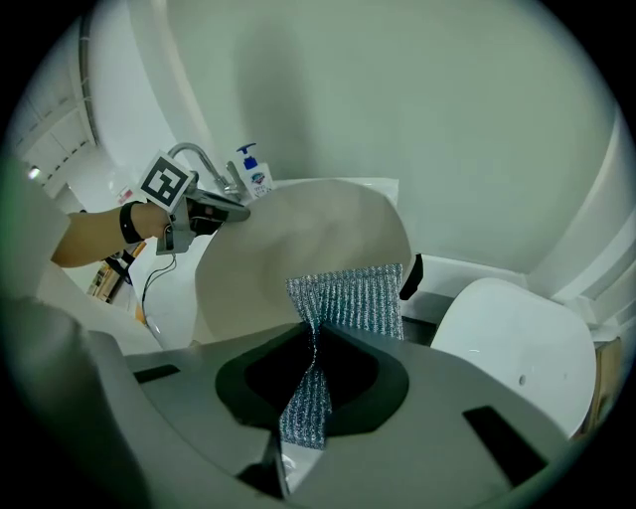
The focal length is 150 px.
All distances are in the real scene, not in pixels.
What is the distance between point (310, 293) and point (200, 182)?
82.7 centimetres

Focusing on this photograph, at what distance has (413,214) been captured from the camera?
439 mm

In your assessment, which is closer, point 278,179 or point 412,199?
point 412,199

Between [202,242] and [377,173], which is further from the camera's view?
[202,242]

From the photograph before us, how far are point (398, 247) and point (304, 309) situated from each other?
0.14 m

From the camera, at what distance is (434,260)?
532 mm

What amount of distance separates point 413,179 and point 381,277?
1.323ft

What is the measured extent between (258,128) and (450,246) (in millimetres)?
808

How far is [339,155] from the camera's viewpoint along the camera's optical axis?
405mm

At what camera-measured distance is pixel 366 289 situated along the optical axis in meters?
0.11

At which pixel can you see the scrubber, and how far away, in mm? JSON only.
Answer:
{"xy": [347, 298], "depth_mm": 113}

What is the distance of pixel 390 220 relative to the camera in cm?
20.3

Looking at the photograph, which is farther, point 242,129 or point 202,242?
point 202,242

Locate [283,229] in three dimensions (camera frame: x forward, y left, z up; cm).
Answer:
(31.9, 7.3, 4.9)

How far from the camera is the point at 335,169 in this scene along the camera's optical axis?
1.462 ft

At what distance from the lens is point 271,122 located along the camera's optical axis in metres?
0.39

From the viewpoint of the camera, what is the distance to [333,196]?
290mm

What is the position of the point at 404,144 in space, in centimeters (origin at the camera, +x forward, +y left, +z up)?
(30.5, -22.5, 27.4)
